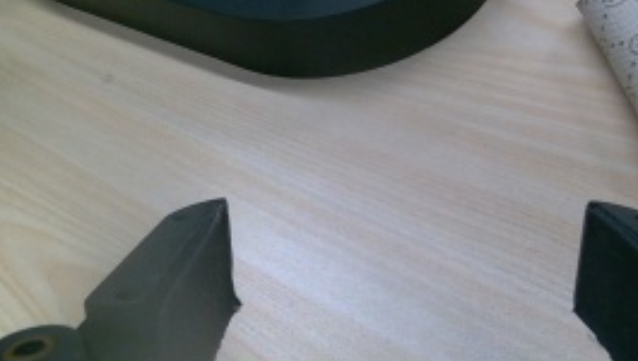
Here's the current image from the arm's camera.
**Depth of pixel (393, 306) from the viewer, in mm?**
149

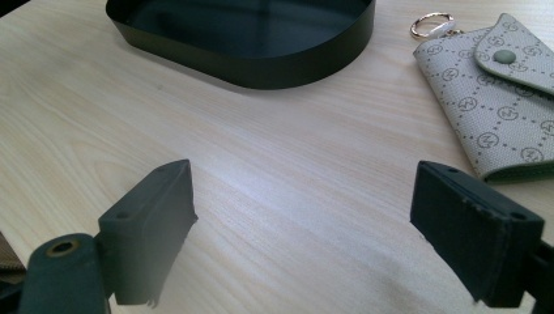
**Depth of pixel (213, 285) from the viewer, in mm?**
142

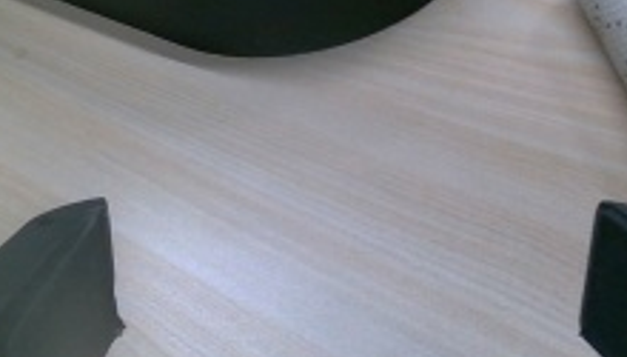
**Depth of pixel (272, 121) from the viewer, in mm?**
199

